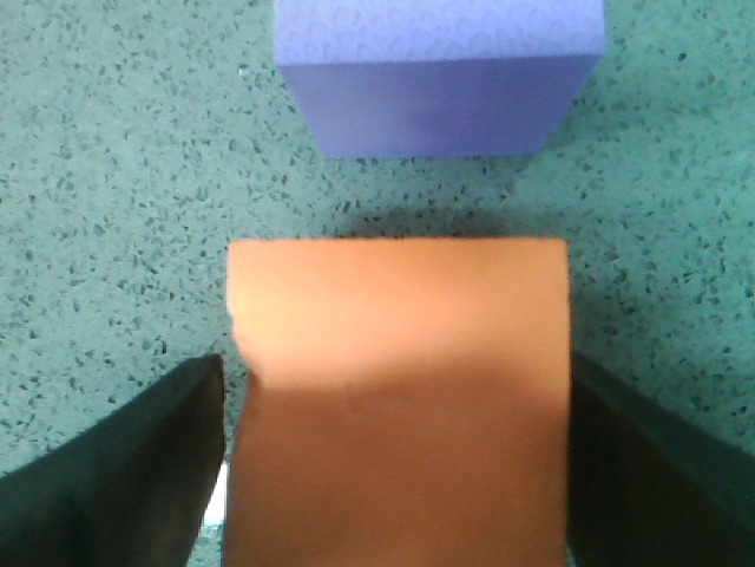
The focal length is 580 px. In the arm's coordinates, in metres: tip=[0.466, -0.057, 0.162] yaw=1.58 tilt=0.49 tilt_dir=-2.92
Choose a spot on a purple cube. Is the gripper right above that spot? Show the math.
Purple cube: at (389, 77)
Going straight down, the gripper lands at: (376, 425)
Error right in the picture ≈ 0.002 m
Error up in the picture ≈ 0.066 m
Picture right, in the arm's axes = (cos(yaw), sin(yaw)) = (cos(1.58), sin(1.58)) = (-0.009, 1.000)
Picture up, in the arm's axes = (-sin(yaw), cos(yaw)) = (-1.000, -0.009)
Move = error right * picture right + error up * picture up = 0.002 * (-0.009, 1.000) + 0.066 * (-1.000, -0.009) = (-0.066, 0.001) m
Target = tip + move = (0.466, -0.057) + (-0.066, 0.001) = (0.400, -0.056) m
Length of the move = sqrt((-0.066)^2 + 0.001^2) = 0.066 m
Lined up (within 0.02 m)? 0.066 >= 0.02, so no
